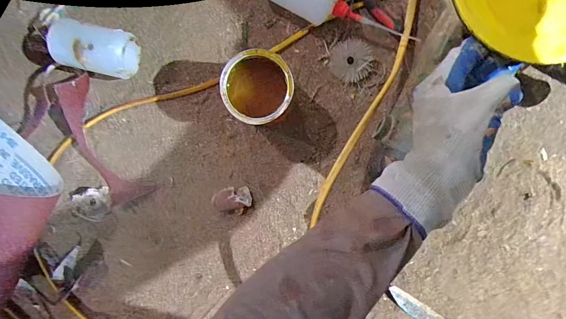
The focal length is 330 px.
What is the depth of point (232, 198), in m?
0.408
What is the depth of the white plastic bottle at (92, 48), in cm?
39.7
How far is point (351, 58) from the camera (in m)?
0.394
